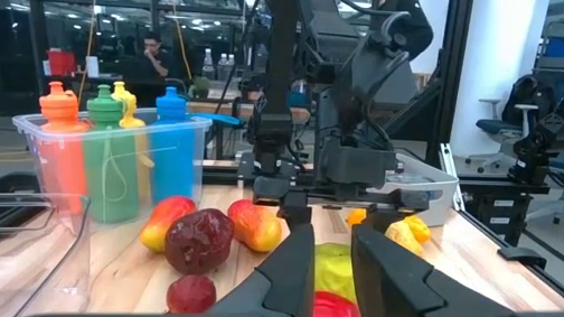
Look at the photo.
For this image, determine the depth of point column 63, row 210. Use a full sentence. Point column 63, row 210 has a depth from the camera of 58.8 cm.
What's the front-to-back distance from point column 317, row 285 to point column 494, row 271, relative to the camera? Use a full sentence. The front-to-back separation from point column 317, row 285 back to point column 494, row 271 is 12.1 cm.
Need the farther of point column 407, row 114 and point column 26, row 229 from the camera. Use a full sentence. Between point column 26, row 229 and point column 407, row 114, the one that lies farther from the camera is point column 407, row 114.
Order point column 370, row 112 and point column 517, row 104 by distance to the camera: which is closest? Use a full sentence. Between point column 517, row 104 and point column 370, row 112, the nearer to the camera turns out to be point column 370, row 112.
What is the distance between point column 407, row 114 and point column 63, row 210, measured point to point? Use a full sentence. The straight-line distance between point column 407, row 114 and point column 63, row 210 is 69.5 cm.
